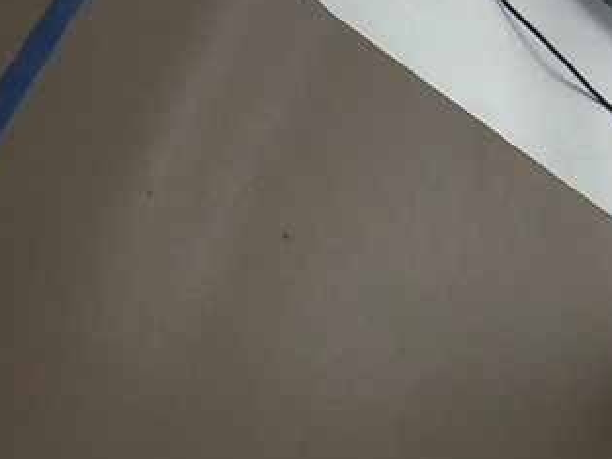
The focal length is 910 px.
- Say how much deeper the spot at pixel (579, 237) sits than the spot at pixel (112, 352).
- 13.9cm.
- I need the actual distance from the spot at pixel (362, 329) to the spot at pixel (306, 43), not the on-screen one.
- Around 13.3cm, point to point.
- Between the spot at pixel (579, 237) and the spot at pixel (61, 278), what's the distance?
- It's about 26.8cm.
